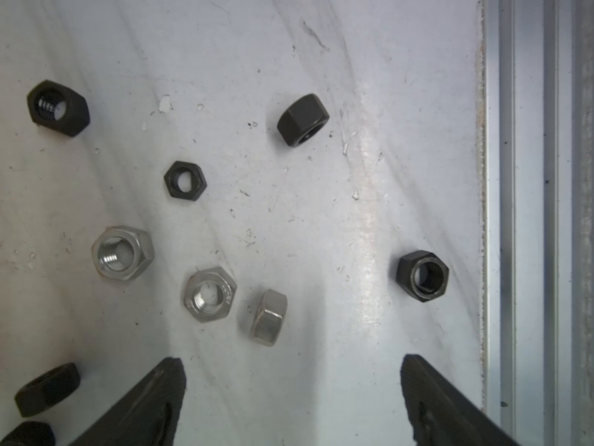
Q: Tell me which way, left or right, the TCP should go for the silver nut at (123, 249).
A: Left.
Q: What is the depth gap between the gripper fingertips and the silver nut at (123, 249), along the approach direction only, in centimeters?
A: Roughly 4.8cm.
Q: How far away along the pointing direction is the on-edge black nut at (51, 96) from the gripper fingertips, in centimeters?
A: Roughly 6.9cm.
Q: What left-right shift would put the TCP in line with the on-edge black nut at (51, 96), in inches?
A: Left 4.3in.
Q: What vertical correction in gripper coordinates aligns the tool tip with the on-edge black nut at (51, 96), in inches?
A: Up 3.3in.
